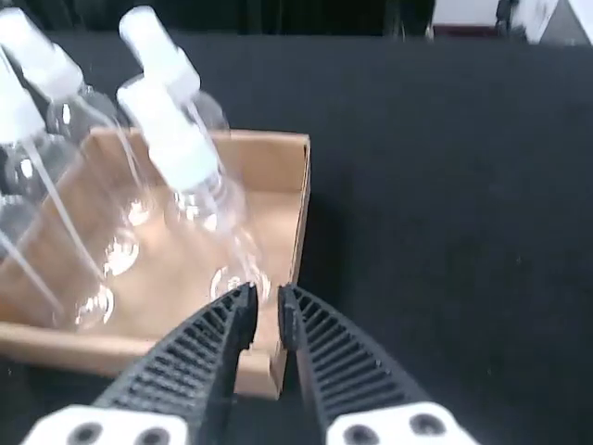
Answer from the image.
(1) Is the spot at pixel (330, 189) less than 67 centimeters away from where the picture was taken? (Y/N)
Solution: Y.
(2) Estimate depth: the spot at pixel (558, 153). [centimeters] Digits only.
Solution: 30
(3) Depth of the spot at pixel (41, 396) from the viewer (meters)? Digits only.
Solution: 0.24
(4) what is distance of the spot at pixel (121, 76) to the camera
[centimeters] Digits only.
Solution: 40
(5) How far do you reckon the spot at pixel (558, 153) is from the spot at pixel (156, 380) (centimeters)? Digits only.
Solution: 31
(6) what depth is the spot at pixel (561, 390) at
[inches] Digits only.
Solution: 9
